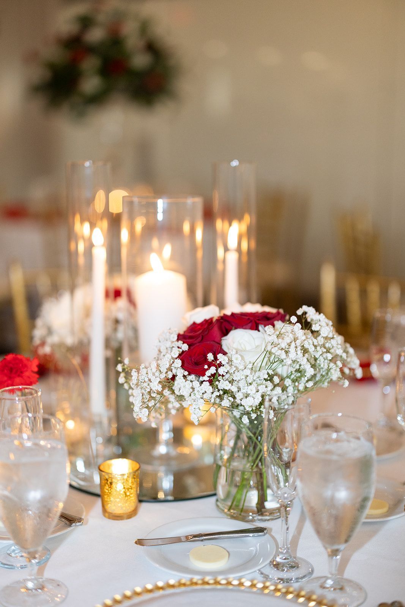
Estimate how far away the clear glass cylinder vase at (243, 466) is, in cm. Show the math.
Endpoints: (230, 412), (240, 520)
Physical size ≈ 13.2 cm
Size in pixels = sqrt((240 - 230)^2 + (520 - 412)^2) = 108 px
Focal length ≈ 1400 px
Distance from the camera = focal length * physical size / size in pixels = 1400 * 13.2 / 108 = 171.1 cm
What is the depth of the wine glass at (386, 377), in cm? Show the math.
Endpoints: (388, 309), (387, 456)
Physical size ≈ 21.2 cm
Size in pixels = sqrt((388 - 387)^2 + (456 - 309)^2) = 147 px
Distance from the camera = focal length * physical size / size in pixels = 1400 * 21.2 / 147 = 201.9 cm
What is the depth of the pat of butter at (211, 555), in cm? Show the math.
Endpoints: (188, 556), (229, 556)
Physical size ≈ 4.5 cm
Size in pixels = 229 - 188 = 41 px
Distance from the camera = focal length * physical size / size in pixels = 1400 * 4.5 / 41 = 153.7 cm
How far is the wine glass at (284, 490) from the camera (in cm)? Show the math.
Endpoints: (286, 410), (285, 583)
Physical size ≈ 19.5 cm
Size in pixels = sqrt((286 - 285)^2 + (583 - 410)^2) = 173 px
Distance from the camera = focal length * physical size / size in pixels = 1400 * 19.5 / 173 = 157.8 cm
